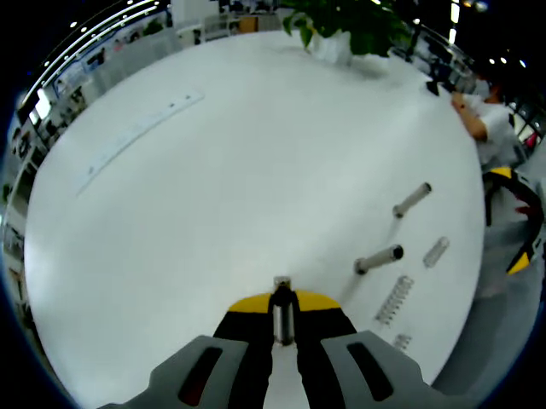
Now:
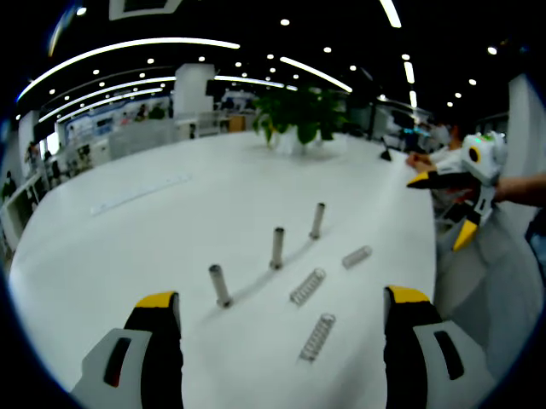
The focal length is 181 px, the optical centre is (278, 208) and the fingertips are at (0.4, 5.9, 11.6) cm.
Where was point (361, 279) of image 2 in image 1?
[444, 286]
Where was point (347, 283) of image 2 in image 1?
[433, 290]
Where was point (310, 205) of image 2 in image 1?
[372, 154]
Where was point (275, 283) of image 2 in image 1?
[363, 295]
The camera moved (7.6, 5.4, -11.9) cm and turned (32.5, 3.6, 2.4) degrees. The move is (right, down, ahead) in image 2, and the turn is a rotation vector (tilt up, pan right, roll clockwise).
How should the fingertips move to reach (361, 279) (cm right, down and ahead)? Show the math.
Match in image 1: (444, 286)
Lens distortion: too large to triangulate
Depth by eye ≈ 20.6 cm
Right of the camera ≈ 10.8 cm
Down from the camera ≈ 9.3 cm
Offset = (right, down, depth) − fingertips = (10.8, 9.3, 20.6) − (0.4, 5.9, 11.6) = (10.4, 3.4, 9.0) cm
If I closed now, would that point be between the fingertips? no
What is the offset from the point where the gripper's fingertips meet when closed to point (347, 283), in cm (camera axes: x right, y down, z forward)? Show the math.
Match in image 1: (433, 290)
Lens distortion: too large to triangulate
Depth by eye ≈ 20.2 cm
Right of the camera ≈ 8.7 cm
Down from the camera ≈ 9.3 cm
Offset = (right, down, depth) − fingertips = (8.7, 9.3, 20.2) − (0.4, 5.9, 11.6) = (8.3, 3.4, 8.6) cm
If I closed now, would that point be between the fingertips? no
